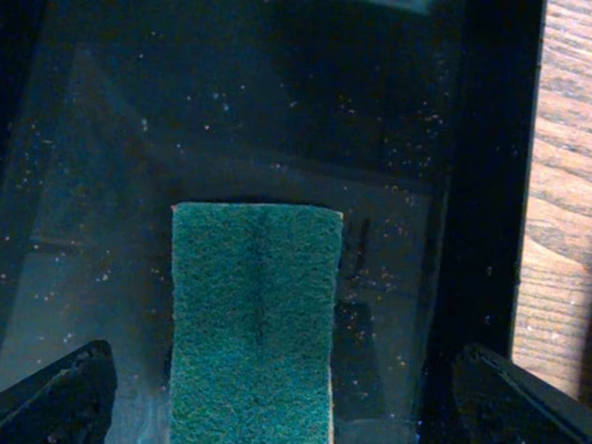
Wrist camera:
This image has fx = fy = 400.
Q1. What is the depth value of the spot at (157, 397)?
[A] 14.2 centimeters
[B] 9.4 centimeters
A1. A

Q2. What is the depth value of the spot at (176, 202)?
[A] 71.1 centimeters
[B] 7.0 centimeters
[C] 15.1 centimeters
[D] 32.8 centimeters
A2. C

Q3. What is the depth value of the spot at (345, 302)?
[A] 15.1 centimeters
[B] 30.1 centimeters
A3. A

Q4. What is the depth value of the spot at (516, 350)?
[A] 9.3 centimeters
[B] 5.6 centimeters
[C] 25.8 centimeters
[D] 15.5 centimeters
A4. D

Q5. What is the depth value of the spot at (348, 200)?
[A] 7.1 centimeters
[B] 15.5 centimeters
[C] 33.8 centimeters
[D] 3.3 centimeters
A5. B

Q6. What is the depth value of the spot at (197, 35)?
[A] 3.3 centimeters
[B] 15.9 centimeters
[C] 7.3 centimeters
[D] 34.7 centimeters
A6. B

